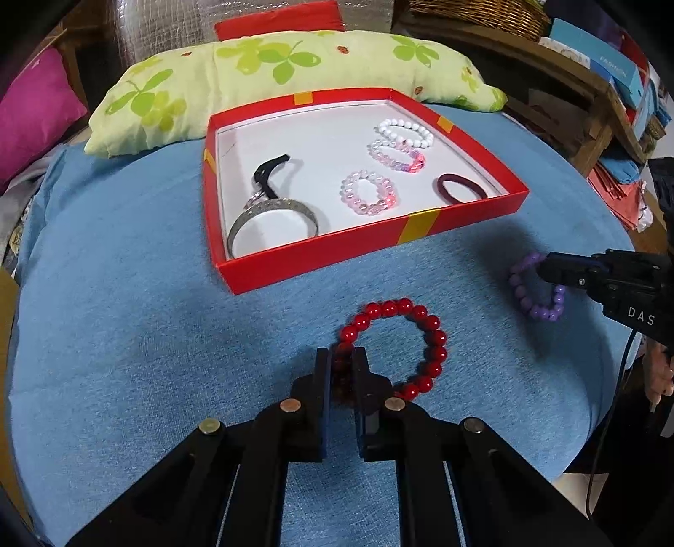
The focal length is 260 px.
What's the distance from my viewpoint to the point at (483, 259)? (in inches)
6.6

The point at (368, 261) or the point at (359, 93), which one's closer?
point at (368, 261)

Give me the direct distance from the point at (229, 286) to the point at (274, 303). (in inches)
1.1

